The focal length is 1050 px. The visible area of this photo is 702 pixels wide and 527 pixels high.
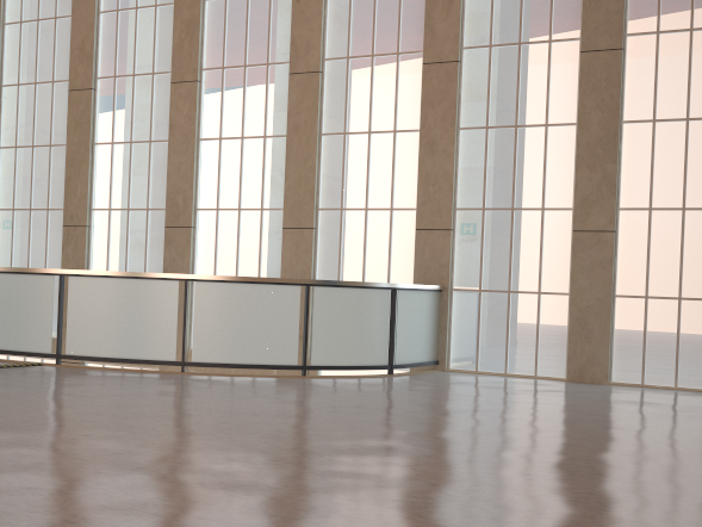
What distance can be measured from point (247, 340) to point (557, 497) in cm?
1064

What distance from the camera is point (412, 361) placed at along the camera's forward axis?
68.7 ft

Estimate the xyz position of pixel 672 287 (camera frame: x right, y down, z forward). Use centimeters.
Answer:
(602, 47, 2026)

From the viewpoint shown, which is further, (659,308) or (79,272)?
(659,308)

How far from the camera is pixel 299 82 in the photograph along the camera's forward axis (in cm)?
2388

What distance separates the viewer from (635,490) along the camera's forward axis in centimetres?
920

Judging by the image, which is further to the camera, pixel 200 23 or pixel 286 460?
pixel 200 23

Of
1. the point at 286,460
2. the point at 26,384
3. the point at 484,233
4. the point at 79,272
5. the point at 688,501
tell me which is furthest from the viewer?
the point at 484,233

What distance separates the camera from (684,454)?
37.8ft

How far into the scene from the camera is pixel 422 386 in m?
18.2

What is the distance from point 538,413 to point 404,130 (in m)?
9.41

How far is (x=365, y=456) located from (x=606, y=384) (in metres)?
11.3

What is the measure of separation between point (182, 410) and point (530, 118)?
11247 millimetres

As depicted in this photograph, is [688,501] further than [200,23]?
No

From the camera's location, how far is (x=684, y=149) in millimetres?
20272

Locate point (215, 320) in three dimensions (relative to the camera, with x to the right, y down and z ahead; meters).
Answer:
(-2.42, 1.01, 18.63)

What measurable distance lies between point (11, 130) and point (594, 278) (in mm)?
16088

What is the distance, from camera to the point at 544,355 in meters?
21.3

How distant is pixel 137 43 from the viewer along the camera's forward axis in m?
26.2

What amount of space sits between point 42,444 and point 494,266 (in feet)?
43.7

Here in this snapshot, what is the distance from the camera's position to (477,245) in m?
22.0

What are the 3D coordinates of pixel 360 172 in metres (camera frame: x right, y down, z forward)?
(0.20, -2.00, 23.27)

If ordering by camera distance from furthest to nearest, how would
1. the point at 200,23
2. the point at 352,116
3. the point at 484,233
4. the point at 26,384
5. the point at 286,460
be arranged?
the point at 200,23 → the point at 352,116 → the point at 484,233 → the point at 26,384 → the point at 286,460
